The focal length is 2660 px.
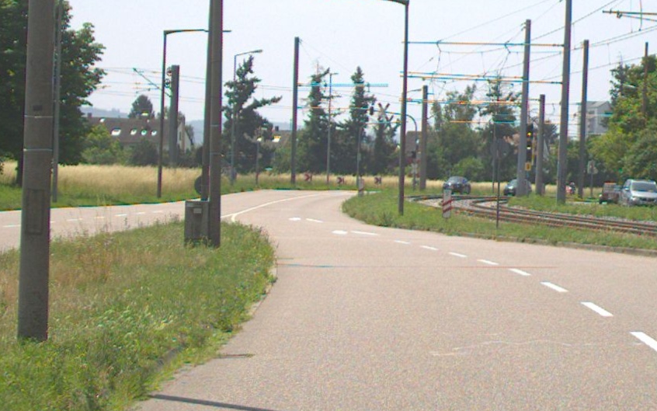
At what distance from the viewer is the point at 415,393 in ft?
58.1

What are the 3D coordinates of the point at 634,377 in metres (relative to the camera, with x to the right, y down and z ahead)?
(2.16, 1.21, 18.73)

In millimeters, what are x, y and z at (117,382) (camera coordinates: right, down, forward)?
(-1264, 1053, 16047)

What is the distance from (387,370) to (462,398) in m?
2.38

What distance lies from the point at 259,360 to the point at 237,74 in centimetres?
2728

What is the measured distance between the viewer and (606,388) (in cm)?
1778

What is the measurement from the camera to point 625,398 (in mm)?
17112

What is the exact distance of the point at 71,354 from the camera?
18.0 metres

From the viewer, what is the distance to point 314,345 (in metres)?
22.8

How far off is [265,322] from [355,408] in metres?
9.42

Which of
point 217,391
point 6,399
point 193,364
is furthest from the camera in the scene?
point 193,364

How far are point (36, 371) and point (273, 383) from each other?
294 centimetres

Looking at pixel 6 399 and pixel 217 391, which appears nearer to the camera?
pixel 6 399

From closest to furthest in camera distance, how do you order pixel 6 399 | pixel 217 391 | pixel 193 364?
pixel 6 399, pixel 217 391, pixel 193 364

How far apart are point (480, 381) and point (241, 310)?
25.5 ft

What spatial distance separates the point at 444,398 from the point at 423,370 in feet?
7.64

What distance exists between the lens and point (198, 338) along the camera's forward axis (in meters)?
22.1

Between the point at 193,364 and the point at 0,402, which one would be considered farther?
the point at 193,364

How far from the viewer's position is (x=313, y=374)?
64.2 ft

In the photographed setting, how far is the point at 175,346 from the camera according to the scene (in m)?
20.6

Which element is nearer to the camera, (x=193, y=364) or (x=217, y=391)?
(x=217, y=391)

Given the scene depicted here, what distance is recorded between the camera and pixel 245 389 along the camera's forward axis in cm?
1809

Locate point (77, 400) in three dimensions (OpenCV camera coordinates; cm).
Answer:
(-144, 112, 1542)
